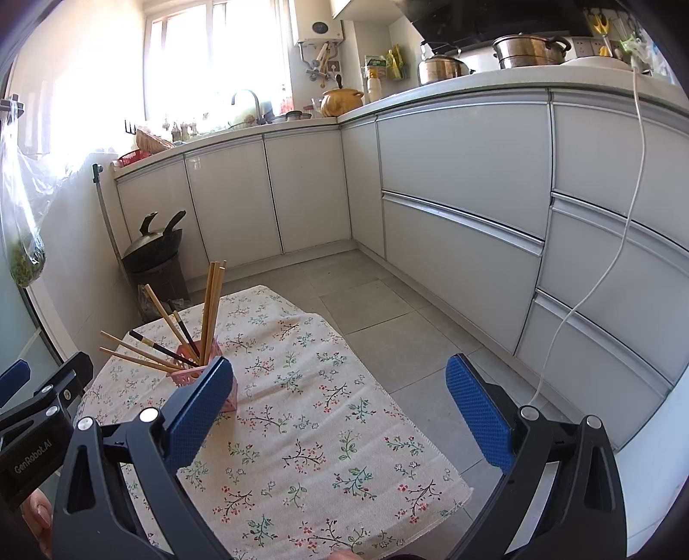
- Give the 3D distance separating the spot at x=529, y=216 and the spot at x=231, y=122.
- 167.9 centimetres.
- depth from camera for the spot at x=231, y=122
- 136.1 centimetres.
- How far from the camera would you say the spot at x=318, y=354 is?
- 45.7 centimetres.
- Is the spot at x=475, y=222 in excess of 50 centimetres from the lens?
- Yes.
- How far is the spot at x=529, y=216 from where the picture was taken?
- 45.5 centimetres.
